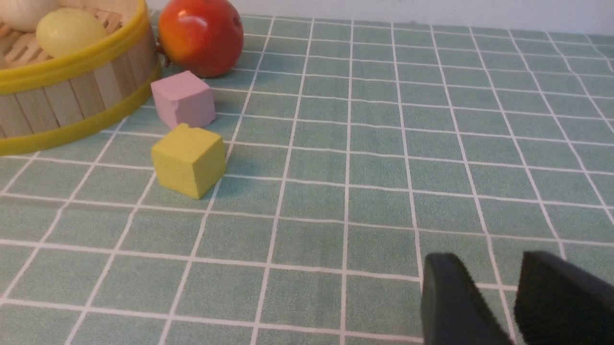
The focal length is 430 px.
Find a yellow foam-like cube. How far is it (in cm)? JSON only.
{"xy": [188, 159], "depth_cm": 28.9}
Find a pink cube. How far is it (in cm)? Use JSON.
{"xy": [182, 92], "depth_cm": 34.8}
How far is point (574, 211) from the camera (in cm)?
31.9
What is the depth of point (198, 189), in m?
0.30
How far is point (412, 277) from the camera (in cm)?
27.1
